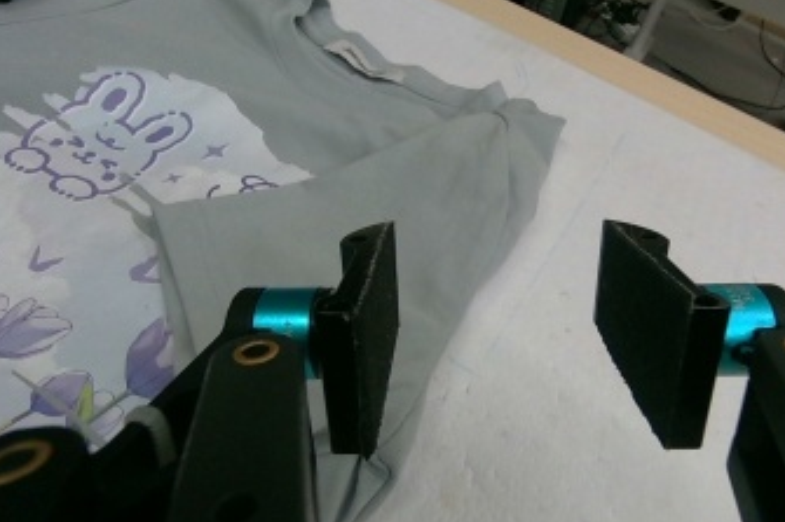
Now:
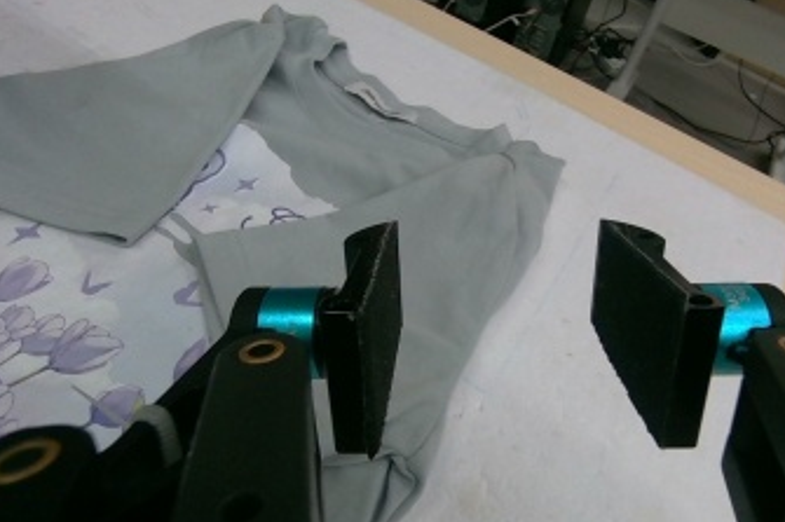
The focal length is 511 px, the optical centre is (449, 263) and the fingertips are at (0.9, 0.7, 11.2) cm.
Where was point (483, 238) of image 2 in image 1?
[471, 203]
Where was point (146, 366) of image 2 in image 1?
[96, 348]
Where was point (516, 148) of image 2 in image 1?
[511, 107]
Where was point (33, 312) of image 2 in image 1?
out of view
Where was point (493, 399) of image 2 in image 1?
[481, 380]
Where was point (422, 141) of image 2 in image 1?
[408, 101]
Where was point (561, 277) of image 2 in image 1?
[559, 245]
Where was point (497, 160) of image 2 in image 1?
[489, 119]
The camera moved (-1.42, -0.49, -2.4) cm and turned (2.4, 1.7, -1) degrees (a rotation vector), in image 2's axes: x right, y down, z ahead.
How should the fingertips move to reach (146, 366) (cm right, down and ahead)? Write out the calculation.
Same point in image 1: (96, 348)
Lens distortion: small
Without the rotation = (96, 348) rotated by (-2.4, -1.7, 1) degrees = (69, 366)
Disparity in x = 69 − 146 = -77 px
Pixels from centre = 69 − 449 = -380 px
Depth = (focal length × move right − pixels from centre × move ahead) / disparity = (511 × (-1.42) − (-380) × (-2.4)) / (-77) = (-725.62 − 912) / (-77) = -1637.62 / (-77) = 21.3 cm
Right of the camera = (x − centre x) × depth / focal length = (146 − 449) × 21.3 / 511 = -12.6 cm
Down from the camera = (y − centre y) × depth / focal length = (366 − 263) × 21.3 / 511 = 4.3 cm
From the fingertips = (right, down, depth) − fingertips = (-12.6, 4.3, 21.3) − (0.9, 0.7, 11.2) = (-13.5, 3.6, 10.1) cm
Between the fingers? no
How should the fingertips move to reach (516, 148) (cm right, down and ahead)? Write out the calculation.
Same point in image 1: (511, 107)
Lens distortion: small
Without the rotation = (511, 107) rotated by (-2.4, -1.7, 1) degrees = (498, 132)
Disparity in x = 498 − 516 = -18 px
Pixels from centre = 498 − 449 = 49 px
Depth = (focal length × move right − pixels from centre × move ahead) / disparity = (511 × (-1.42) − 49 × (-2.4)) / (-18) = (-725.62 − (-117.6)) / (-18) = -608.02 / (-18) = 33.8 cm
Right of the camera = (x − centre x) × depth / focal length = (516 − 449) × 33.8 / 511 = 4.4 cm
Down from the camera = (y − centre y) × depth / focal length = (148 − 263) × 33.8 / 511 = -7.6 cm
From the fingertips = (right, down, depth) − fingertips = (4.4, -7.6, 33.8) − (0.9, 0.7, 11.2) = (3.5, -8.3, 22.6) cm
Between the fingers? no
